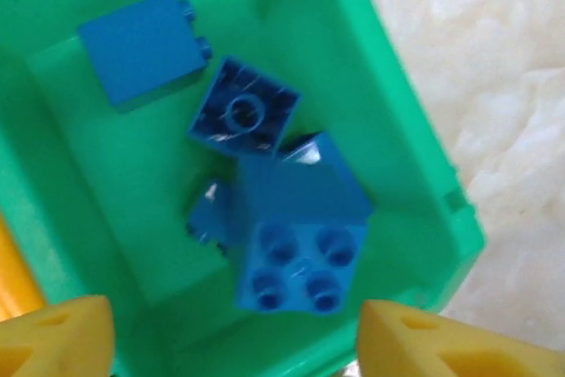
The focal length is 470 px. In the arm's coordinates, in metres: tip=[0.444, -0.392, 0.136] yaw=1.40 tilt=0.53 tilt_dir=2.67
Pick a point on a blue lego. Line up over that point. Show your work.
Blue lego: at (143, 47)
Where the gripper would land: (191, 242)
Gap right in the image ~ -0.021 m
Gap up in the image ~ 0.076 m
Image right, in the arm's axes = (cos(yaw), sin(yaw)) = (cos(1.40), sin(1.40)) = (0.170, 0.985)
Image up, in the arm's axes = (-sin(yaw), cos(yaw)) = (-0.985, 0.170)
Move = gap right * image right + gap up * image up = -0.021 * (0.170, 0.985) + 0.076 * (-0.985, 0.170) = (-0.078, -0.008) m
New position = tip + move = (0.444, -0.392) + (-0.078, -0.008) = (0.366, -0.400) m
Distance to move = sqrt((-0.078)**2 + (-0.008)**2) = 0.078 m
Lined up already (within 0.02 m)? 0.078 >= 0.02, so no
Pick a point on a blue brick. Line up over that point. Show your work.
Blue brick: at (298, 224)
Where the gripper would land: (191, 242)
Gap right in the image ~ 0.024 m
Gap up in the image ~ 0.015 m
Image right, in the arm's axes = (cos(yaw), sin(yaw)) = (cos(1.40), sin(1.40)) = (0.170, 0.985)
Image up, in the arm's axes = (-sin(yaw), cos(yaw)) = (-0.985, 0.170)
Move = gap right * image right + gap up * image up = 0.024 * (0.170, 0.985) + 0.015 * (-0.985, 0.170) = (-0.011, 0.026) m
New position = tip + move = (0.444, -0.392) + (-0.011, 0.026) = (0.433, -0.366) m
Distance to move = sqrt((-0.011)**2 + 0.026**2) = 0.028 m
Lined up already (within 0.02 m)? 0.028 >= 0.02, so no
